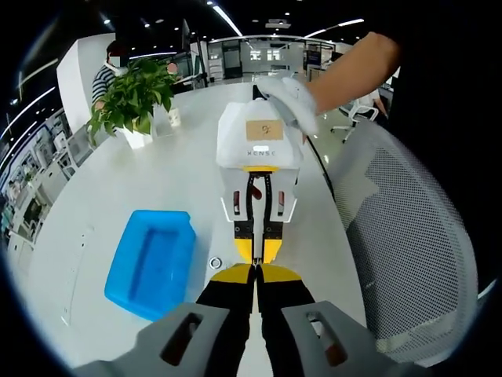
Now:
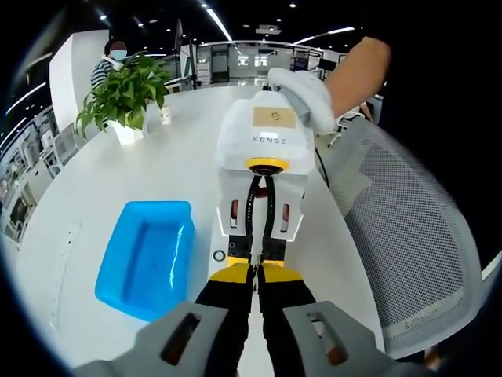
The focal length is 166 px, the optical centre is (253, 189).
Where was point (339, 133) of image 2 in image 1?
[353, 128]
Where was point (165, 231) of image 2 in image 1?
[169, 237]
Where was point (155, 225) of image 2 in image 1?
[160, 231]
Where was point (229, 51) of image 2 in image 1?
[240, 46]
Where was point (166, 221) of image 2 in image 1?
[169, 228]
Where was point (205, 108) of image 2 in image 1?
[214, 108]
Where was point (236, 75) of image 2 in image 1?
[249, 69]
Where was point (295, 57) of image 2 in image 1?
[307, 51]
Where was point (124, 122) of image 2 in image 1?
[132, 128]
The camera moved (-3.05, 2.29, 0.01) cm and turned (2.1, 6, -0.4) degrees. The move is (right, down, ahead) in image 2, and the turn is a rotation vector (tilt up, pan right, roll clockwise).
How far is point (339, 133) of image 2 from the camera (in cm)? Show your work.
In image 1: (353, 128)
Lens distortion: too large to triangulate
Depth ~ 203.3 cm
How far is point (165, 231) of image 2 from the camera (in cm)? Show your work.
In image 1: (169, 237)
Lens distortion: too large to triangulate
Depth ~ 23.8 cm
